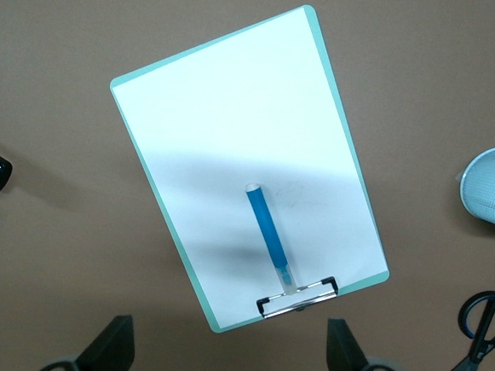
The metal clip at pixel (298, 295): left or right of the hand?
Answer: right
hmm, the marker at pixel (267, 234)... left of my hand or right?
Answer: right
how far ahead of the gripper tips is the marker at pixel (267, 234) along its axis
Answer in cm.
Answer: 20.1 centimetres
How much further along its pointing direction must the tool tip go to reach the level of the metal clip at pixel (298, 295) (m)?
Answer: 0.214 metres
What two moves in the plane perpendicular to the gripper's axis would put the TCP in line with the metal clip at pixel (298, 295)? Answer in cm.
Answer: right 6.4 centimetres; down 7.0 centimetres
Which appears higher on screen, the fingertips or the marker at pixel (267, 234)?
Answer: the marker at pixel (267, 234)
